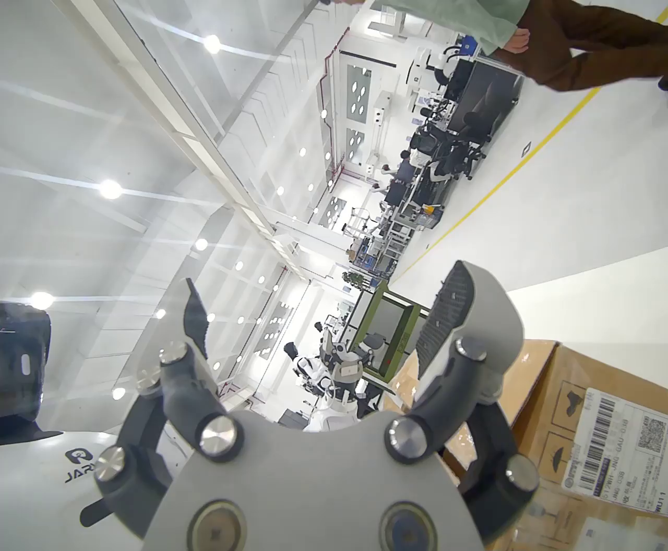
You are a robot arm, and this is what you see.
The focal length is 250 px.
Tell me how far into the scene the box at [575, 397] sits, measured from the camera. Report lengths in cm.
16.6 centimeters
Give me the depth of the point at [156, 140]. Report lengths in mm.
3184 millimeters
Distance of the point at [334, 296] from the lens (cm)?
716.1 centimeters
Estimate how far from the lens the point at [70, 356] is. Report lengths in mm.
3505 millimeters
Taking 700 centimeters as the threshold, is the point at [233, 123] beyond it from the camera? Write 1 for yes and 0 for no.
0
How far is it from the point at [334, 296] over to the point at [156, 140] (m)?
5.344 meters
